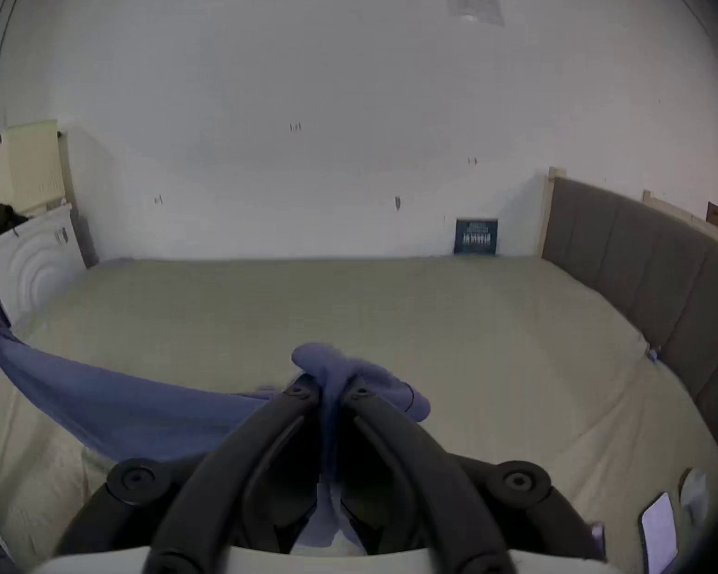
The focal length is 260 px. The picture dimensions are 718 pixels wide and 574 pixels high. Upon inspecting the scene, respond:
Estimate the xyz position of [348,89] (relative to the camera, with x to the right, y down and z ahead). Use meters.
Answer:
(-0.021, -0.635, 0.691)

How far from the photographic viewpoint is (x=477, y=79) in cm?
65.7

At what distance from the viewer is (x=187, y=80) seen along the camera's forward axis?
62.1cm

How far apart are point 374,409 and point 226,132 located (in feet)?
3.266

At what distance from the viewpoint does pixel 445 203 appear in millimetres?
877

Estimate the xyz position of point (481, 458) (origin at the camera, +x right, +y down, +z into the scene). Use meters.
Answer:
(0.167, 0.232, 0.284)

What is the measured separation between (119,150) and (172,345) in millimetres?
1011

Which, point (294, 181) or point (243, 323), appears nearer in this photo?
point (243, 323)

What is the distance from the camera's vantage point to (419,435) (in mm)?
68

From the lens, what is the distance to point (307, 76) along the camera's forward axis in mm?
661

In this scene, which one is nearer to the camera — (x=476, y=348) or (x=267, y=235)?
(x=476, y=348)

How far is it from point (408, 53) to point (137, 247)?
1.418m

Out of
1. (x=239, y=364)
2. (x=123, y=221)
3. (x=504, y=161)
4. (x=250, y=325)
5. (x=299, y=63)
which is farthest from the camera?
(x=123, y=221)

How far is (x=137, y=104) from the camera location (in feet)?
2.073

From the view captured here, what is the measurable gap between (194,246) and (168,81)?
712 mm

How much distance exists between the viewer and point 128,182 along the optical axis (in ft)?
2.610

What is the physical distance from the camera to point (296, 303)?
2.091 ft

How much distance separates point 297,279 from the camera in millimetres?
764

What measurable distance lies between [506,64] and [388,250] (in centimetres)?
85.6

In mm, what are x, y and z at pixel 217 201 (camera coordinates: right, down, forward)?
(-535, -319, 861)

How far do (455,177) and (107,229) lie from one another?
1.625 meters

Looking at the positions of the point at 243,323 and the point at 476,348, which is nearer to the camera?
the point at 476,348

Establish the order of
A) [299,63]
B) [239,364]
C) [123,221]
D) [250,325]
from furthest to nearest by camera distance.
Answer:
[123,221], [299,63], [250,325], [239,364]
